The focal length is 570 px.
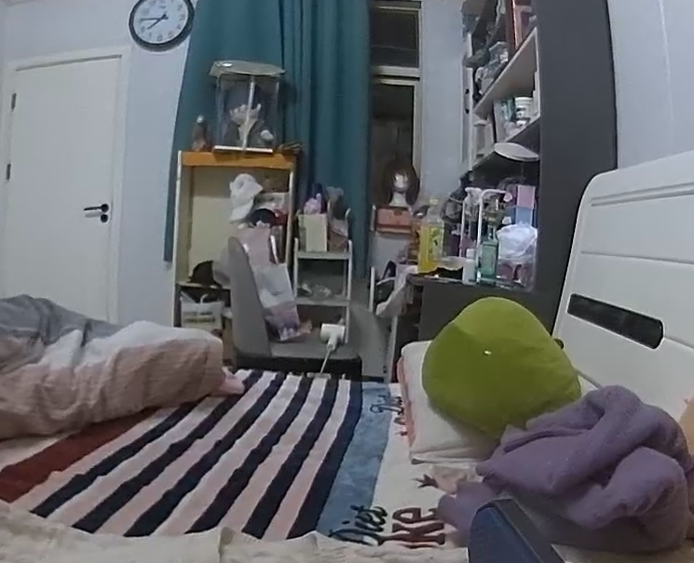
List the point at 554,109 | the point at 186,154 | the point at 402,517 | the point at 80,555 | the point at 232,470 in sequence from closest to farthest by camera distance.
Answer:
the point at 80,555 → the point at 402,517 → the point at 232,470 → the point at 554,109 → the point at 186,154

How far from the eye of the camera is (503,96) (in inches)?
90.75

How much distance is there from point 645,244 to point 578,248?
16.09 inches

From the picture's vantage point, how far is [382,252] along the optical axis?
10.610 ft

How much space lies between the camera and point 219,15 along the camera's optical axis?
3126 mm

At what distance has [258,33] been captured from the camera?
10.214 ft

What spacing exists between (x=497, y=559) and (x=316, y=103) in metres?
3.199

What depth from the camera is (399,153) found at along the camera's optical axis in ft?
10.793

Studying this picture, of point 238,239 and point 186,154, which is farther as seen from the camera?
point 186,154

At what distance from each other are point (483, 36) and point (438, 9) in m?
0.812

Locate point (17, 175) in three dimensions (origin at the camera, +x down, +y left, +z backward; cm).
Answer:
(-75.9, 214.8, -331.4)

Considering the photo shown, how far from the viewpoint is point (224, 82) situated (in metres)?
3.033

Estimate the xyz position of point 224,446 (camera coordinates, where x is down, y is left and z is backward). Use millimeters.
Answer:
(295, 213, -977)

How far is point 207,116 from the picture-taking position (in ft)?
10.205

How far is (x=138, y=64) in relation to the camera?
3.253m

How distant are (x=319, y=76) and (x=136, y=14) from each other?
129.6 centimetres

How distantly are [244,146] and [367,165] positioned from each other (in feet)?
2.228

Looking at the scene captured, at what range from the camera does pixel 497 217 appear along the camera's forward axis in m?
2.349

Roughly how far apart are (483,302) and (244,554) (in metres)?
0.695

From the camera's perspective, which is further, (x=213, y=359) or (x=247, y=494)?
(x=213, y=359)

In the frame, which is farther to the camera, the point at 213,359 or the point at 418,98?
the point at 418,98

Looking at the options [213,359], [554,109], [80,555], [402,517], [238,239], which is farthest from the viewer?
[238,239]

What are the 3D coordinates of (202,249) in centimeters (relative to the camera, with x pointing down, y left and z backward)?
(-18.4, 81.0, -316.5)
